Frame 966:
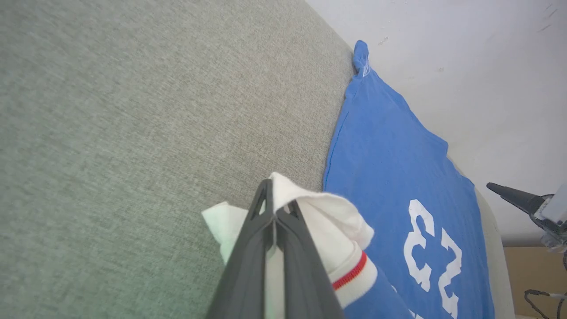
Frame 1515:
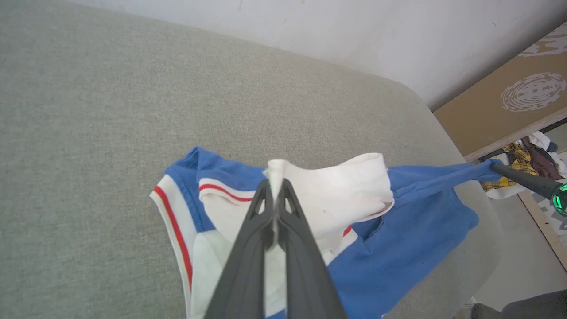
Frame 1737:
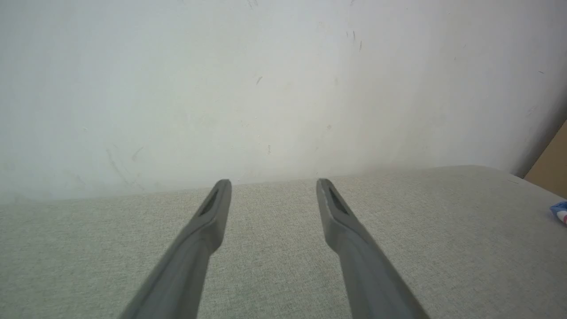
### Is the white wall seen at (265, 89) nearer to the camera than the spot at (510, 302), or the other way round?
In the depth comparison of the spot at (510, 302) and the white wall seen at (265, 89), the closer one is the spot at (510, 302).

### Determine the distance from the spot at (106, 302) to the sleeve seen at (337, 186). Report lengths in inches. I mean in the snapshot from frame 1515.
Straight-line distance, the spot at (106, 302) to the sleeve seen at (337, 186): 6.6 in.

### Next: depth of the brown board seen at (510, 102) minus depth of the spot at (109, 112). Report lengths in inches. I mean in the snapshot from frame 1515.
From the camera, the brown board seen at (510, 102) is more distant than the spot at (109, 112) by 21.6 in.

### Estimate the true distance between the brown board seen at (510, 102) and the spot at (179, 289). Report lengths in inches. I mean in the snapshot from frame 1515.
Straight-line distance, the brown board seen at (510, 102) to the spot at (179, 289): 43.7 in.

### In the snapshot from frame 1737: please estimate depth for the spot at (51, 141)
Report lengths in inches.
The spot at (51, 141) appears at a camera distance of 12.4 in.

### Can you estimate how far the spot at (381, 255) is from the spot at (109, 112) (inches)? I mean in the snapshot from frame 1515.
The distance separating the spot at (109, 112) and the spot at (381, 255) is roughly 12.1 in.

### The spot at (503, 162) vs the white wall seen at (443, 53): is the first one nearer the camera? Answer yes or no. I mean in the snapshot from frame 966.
No.

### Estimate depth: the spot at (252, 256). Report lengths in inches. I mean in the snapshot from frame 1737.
In camera coordinates, the spot at (252, 256) has a depth of 7.3 in.

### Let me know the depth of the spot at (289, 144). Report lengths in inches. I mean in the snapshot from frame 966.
Looking through the camera, the spot at (289, 144) is about 6.5 in away.

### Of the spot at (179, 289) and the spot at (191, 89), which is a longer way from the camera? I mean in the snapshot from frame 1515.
Between the spot at (179, 289) and the spot at (191, 89), the more distant from the lens is the spot at (191, 89).

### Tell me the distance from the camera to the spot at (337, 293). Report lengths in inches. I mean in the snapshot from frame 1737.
The range from the camera to the spot at (337, 293) is 6.4 in.

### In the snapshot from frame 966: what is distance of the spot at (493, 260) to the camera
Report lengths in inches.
The image puts the spot at (493, 260) at a depth of 15.2 in.

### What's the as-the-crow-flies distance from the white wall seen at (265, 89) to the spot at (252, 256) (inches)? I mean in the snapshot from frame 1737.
From the white wall seen at (265, 89) to the spot at (252, 256) it is 11.3 in.

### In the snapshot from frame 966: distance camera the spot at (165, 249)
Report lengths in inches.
The camera is separated from the spot at (165, 249) by 4.2 in.

